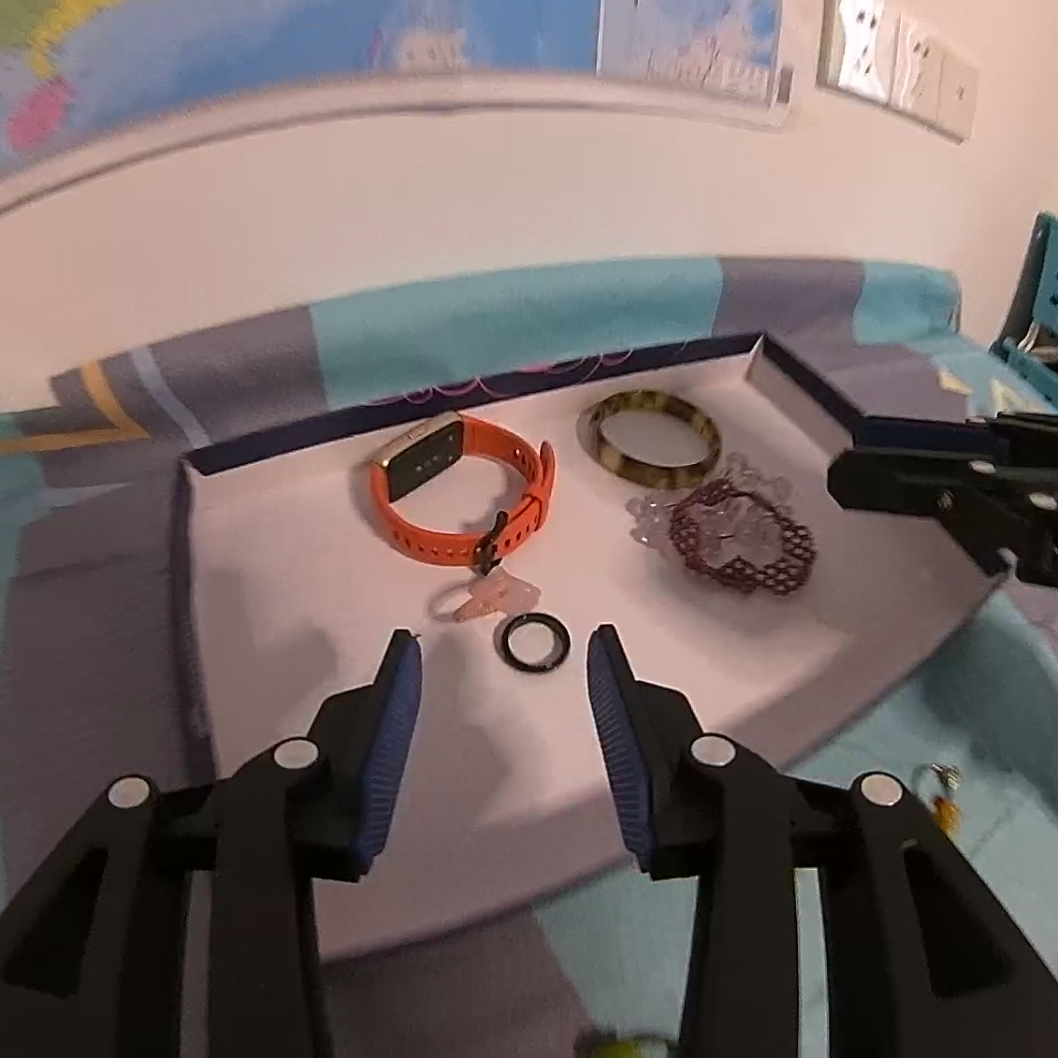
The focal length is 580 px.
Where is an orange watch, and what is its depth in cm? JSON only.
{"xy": [423, 453], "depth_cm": 22.2}
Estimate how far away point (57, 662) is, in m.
0.162
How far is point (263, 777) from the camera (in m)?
0.070
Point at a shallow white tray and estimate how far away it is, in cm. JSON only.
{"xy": [298, 592], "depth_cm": 19.4}
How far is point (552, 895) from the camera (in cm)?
10.8
